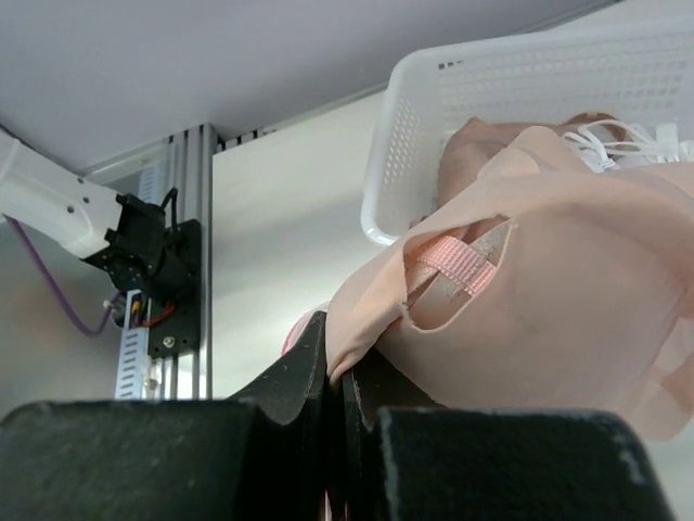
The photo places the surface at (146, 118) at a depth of 27.6 inches.
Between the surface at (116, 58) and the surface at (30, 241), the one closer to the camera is the surface at (116, 58).
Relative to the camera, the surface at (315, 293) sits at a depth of 20.0 inches.
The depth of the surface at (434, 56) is 19.1 inches.
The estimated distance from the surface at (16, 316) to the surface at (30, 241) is 5.8 inches.
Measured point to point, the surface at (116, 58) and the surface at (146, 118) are 4.3 inches apart.
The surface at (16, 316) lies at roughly 25.4 inches from the camera.
